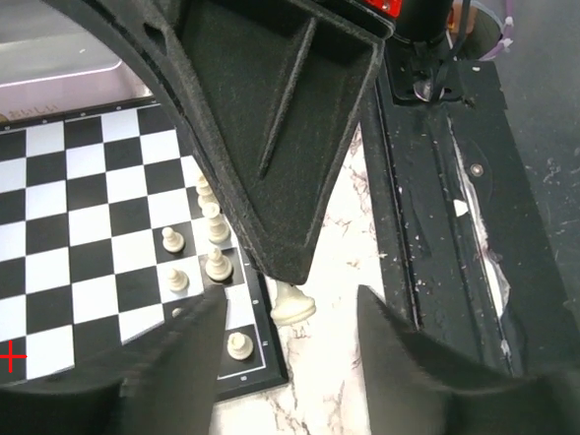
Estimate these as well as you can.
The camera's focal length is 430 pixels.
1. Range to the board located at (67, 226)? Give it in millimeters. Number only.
335
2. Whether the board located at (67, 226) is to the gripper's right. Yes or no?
no
